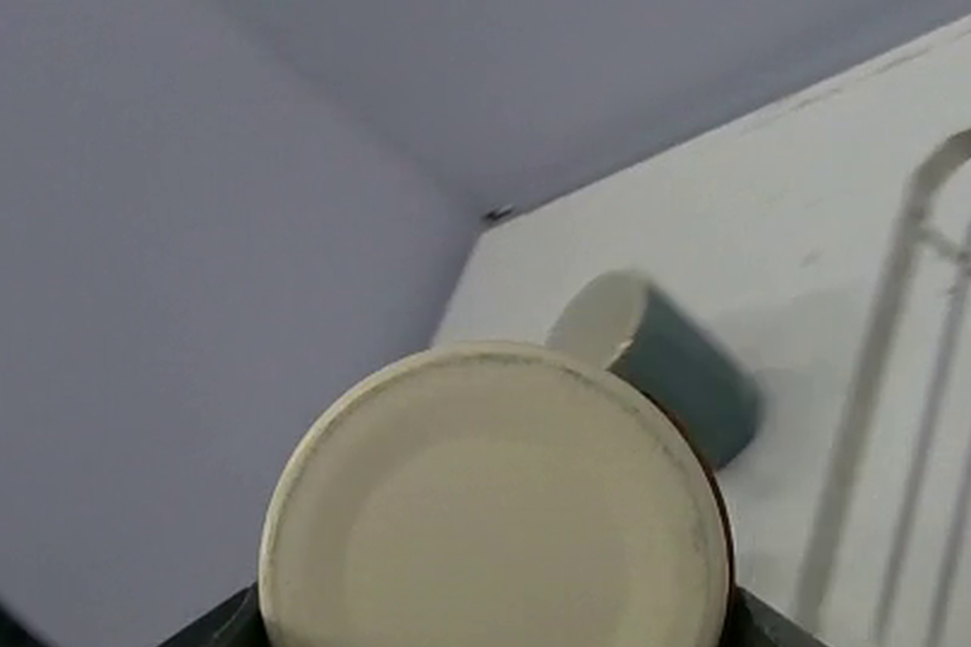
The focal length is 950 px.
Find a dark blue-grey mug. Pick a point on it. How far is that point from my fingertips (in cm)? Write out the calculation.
Where the fingertips would meet: pixel (496, 576), depth ≈ 14.9 cm
Dark blue-grey mug: pixel (622, 327), depth ≈ 48.9 cm
Ahead = object depth − fingertip depth = 48.9 − 14.9 = 34.0 cm
Right of the fingertips ≈ 6.2 cm
Down from the fingertips ≈ -8.8 cm
Straight-line distance = √(ahead² + right² + down²) = √(34.0² + 6.2² + (-8.8)²) = 35.7 cm
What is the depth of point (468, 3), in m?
0.74
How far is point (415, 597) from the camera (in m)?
0.12
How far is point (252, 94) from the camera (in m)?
0.91
